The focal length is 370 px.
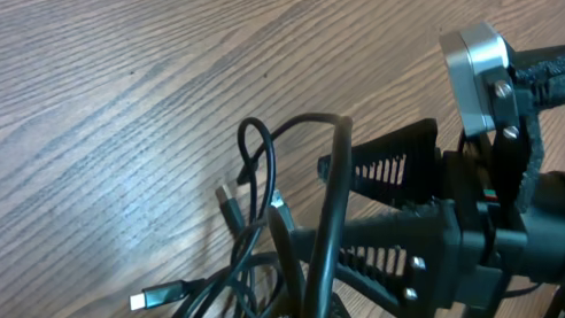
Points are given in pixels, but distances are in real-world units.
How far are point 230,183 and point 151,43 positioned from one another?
0.430 feet

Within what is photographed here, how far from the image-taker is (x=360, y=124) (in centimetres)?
39.0

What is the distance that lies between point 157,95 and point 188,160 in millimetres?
57

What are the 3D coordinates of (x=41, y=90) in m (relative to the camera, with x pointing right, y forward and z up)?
(-0.168, 0.279, 0.048)

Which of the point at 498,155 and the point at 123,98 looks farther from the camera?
the point at 123,98

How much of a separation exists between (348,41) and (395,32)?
0.252ft

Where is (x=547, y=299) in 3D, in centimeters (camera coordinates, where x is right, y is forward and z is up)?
(35.3, 45.6, -18.7)

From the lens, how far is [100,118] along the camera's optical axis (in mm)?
290

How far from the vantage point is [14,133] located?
26.6 centimetres

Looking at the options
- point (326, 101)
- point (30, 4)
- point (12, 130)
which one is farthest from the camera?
point (326, 101)

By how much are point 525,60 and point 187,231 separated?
0.815 feet

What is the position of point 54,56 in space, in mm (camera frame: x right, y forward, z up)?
(-164, 287, 73)

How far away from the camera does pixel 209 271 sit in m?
0.295

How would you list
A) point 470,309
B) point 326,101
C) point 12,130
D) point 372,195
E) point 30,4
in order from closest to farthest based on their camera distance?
1. point 470,309
2. point 372,195
3. point 12,130
4. point 30,4
5. point 326,101

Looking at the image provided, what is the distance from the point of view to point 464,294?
0.162m

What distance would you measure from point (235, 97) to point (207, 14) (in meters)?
0.079

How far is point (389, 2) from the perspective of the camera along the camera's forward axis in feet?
1.482

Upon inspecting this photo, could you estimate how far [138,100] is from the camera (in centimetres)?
30.4

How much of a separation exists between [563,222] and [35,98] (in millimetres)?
333

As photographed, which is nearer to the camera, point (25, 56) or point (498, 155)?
point (498, 155)

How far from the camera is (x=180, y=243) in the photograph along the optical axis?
0.291 metres

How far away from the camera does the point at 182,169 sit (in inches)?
12.00

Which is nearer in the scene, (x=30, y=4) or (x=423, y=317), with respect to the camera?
(x=423, y=317)
